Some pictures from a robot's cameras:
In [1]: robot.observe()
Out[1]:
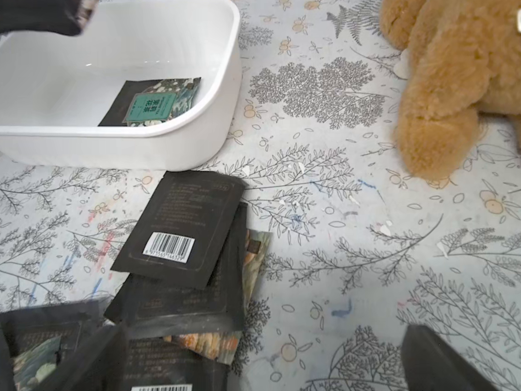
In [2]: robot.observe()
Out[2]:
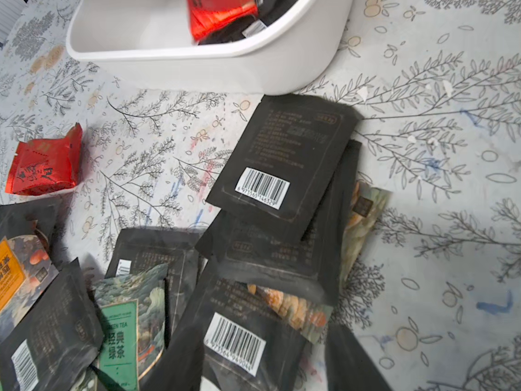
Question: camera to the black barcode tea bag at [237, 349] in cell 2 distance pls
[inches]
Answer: Approx. 6.8 in.

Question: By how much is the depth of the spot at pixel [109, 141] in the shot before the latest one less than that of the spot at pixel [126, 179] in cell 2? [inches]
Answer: 1.9 in.

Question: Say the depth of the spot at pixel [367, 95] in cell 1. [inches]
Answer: Approx. 11.0 in.

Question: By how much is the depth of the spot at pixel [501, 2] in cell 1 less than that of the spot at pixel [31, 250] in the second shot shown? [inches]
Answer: 5.3 in.

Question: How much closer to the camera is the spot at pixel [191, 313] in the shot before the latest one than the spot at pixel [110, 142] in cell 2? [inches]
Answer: 4.2 in.

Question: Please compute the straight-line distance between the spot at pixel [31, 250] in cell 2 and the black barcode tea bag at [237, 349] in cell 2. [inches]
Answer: Approx. 8.5 in.

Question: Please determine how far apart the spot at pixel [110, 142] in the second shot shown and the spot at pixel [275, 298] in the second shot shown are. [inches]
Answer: Approx. 8.9 in.

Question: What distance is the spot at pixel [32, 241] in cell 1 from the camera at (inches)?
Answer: Approx. 10.2 in.

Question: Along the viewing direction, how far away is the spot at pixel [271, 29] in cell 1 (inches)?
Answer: Approx. 13.9 in.

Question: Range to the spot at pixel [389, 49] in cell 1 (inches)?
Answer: Approx. 11.9 in.

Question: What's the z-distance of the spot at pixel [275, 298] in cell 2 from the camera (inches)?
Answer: Approx. 6.7 in.

